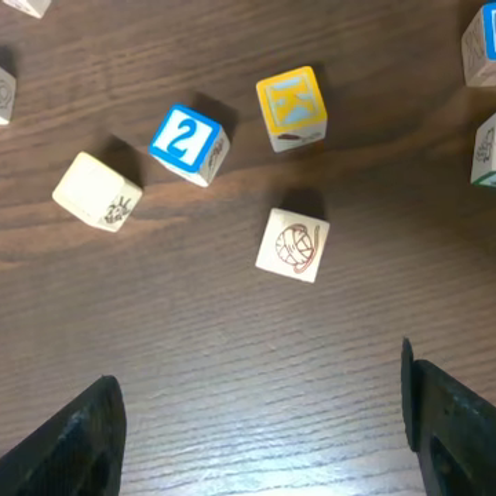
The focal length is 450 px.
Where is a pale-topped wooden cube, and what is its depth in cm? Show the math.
Location: (295, 233)
Endpoints: (263, 236), (321, 253)
Span in pixels = sqrt((321 - 263)^2 + (253 - 236)^2) = 60 px
Real span: about 3.0 cm
Distance = focal length * real span / span in pixels = 450 * 3.0 / 60 = 22.5 cm
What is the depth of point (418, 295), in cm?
24.1
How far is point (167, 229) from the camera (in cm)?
25.9
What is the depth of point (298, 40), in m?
0.263
